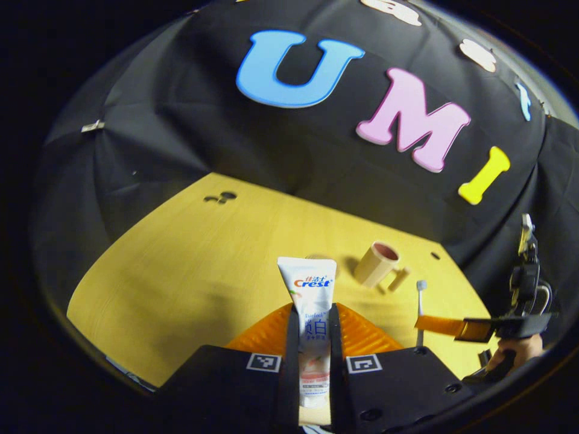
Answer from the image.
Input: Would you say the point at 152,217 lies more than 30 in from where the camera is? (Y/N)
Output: N
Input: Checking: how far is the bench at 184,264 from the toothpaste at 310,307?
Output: 305 mm
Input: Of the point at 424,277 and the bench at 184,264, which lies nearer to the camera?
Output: the bench at 184,264
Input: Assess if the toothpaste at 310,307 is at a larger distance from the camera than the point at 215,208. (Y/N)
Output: N
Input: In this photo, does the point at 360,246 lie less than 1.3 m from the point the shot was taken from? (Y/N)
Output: Y
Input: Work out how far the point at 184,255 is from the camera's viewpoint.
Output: 348 mm
